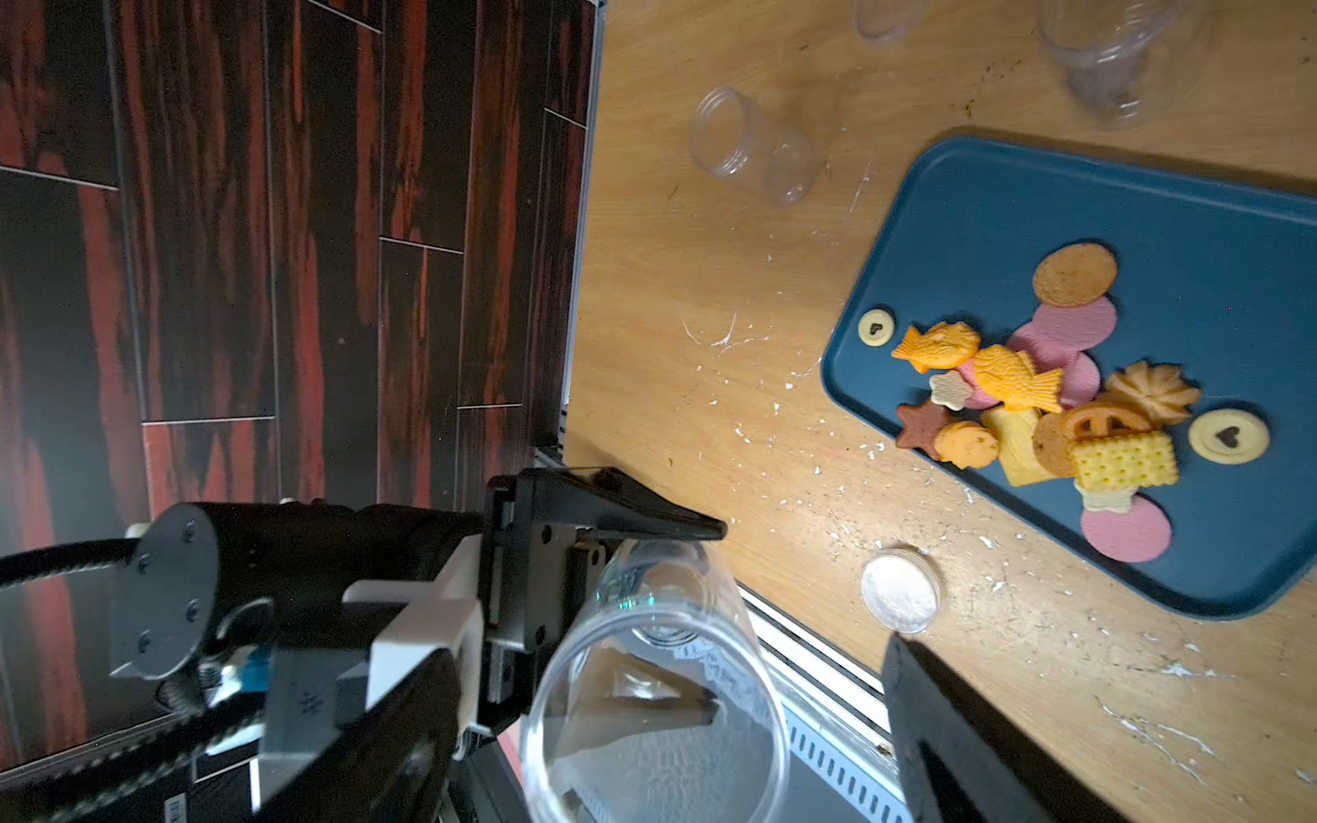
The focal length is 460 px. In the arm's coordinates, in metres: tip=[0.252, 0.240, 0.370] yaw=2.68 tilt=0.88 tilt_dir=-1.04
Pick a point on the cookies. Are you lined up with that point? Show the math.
Cookies: pixel (1047, 398)
Going straight down, the gripper lands at: (1006, 473)
Offset right in the picture ~ 0.024 m
Offset up in the picture ~ 0.053 m
Picture right, in the arm's axes = (cos(yaw), sin(yaw)) = (cos(2.68), sin(2.68)) = (-0.895, 0.445)
Picture up, in the arm's axes = (-sin(yaw), cos(yaw)) = (-0.445, -0.895)
Move = offset right * picture right + offset up * picture up = 0.024 * (-0.895, 0.445) + 0.053 * (-0.445, -0.895) = (-0.045, -0.037) m
Target = tip + move = (0.252, 0.240) + (-0.045, -0.037) = (0.207, 0.203) m
Length of the move = sqrt((-0.045)**2 + (-0.037)**2) = 0.058 m
Lined up (within 0.02 m)? 0.058 >= 0.02, so no
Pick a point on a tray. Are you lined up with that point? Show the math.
Tray: pixel (1213, 235)
Going straight down, the gripper lands at: (1006, 473)
Offset right in the picture ~ 0.097 m
Offset up in the picture ~ 0.144 m
Picture right, in the arm's axes = (cos(yaw), sin(yaw)) = (cos(2.68), sin(2.68)) = (-0.895, 0.445)
Picture up, in the arm's axes = (-sin(yaw), cos(yaw)) = (-0.445, -0.895)
Move = offset right * picture right + offset up * picture up = 0.097 * (-0.895, 0.445) + 0.144 * (-0.445, -0.895) = (-0.151, -0.086) m
Target = tip + move = (0.252, 0.240) + (-0.151, -0.086) = (0.101, 0.154) m
Length of the move = sqrt((-0.151)**2 + (-0.086)**2) = 0.174 m
Lined up (within 0.02 m)? 0.174 >= 0.02, so no
